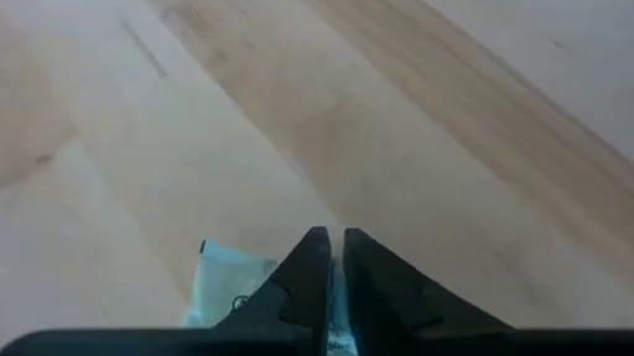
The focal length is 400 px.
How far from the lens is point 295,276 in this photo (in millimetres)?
76

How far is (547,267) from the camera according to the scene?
0.364ft

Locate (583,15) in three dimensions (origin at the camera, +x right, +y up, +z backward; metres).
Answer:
(0.092, 0.056, -0.141)

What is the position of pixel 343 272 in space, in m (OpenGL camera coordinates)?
(0.007, -0.024, -0.103)

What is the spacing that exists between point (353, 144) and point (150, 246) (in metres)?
0.07

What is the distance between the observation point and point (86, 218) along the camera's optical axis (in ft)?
0.38

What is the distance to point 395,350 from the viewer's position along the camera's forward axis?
0.213ft

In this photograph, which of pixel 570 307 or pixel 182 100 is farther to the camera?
pixel 182 100

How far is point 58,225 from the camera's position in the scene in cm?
11.5

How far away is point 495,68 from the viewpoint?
133mm

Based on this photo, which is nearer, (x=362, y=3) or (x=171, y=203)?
(x=171, y=203)

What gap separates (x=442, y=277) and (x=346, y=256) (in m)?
0.03

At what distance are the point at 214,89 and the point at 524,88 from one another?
0.329ft

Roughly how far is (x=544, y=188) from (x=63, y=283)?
0.14 meters

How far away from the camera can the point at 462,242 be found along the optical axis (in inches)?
4.47

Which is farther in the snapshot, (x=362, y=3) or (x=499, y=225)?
(x=362, y=3)

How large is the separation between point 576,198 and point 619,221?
0.01 metres

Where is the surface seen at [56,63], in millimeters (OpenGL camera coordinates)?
(-91, 40, -135)

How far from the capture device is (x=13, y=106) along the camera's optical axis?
0.424 ft

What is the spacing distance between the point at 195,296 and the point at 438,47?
0.11m

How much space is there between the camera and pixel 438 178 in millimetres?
120
